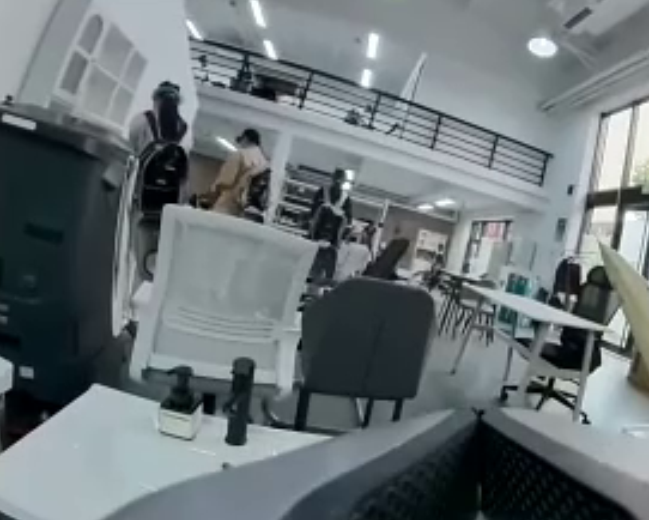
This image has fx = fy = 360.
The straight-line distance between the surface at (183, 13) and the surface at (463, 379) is 4.1m.
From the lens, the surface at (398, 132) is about 5.7m away.
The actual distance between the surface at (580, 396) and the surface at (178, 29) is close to 4.4m.
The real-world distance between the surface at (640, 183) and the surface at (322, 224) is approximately 4.5m.
